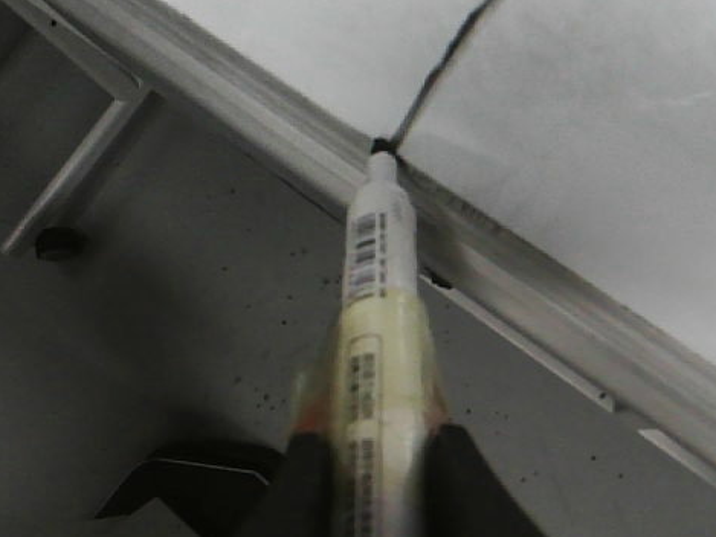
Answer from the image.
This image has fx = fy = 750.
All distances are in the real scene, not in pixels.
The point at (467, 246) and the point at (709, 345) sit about 5.6 cm from each other.
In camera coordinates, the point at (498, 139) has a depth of 16.1 cm.
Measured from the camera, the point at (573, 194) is 15.7 cm away.
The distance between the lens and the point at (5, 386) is 115.1 cm.
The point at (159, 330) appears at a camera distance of 112.1 cm.
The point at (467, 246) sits 17.8 cm from the camera.
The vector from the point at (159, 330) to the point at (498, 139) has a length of 102.2 cm.
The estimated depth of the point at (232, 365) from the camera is 108.6 cm.
